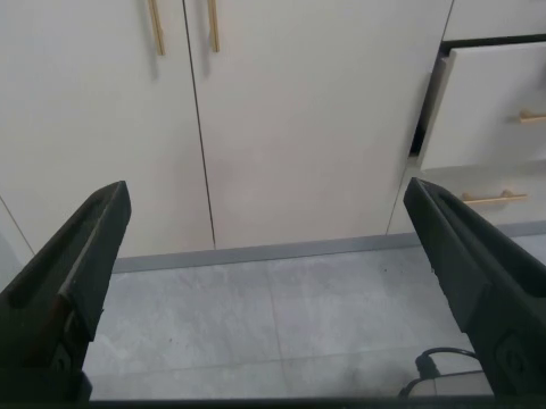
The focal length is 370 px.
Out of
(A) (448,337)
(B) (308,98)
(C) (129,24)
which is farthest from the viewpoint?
(A) (448,337)

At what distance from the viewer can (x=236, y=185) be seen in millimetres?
755

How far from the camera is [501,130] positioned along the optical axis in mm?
770

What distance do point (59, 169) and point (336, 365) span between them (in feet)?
2.20

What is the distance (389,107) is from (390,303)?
0.46 meters

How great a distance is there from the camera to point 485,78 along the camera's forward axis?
2.258ft

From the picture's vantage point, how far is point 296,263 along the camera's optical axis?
0.99m

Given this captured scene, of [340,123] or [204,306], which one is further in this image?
[204,306]

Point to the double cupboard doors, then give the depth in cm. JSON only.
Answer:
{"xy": [221, 114], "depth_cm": 64.8}

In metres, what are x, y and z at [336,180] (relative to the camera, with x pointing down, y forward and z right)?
(-0.051, 0.784, 0.129)

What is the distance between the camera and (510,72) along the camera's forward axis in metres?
0.69

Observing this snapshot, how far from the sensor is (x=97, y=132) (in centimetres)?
62.6

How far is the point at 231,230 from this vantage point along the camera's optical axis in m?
0.83

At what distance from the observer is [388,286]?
923 millimetres

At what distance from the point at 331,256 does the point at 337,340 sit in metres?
0.25

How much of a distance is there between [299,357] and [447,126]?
21.72 inches

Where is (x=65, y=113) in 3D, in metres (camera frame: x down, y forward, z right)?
(-0.155, 0.592, -0.351)

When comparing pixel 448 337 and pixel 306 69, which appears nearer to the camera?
pixel 306 69
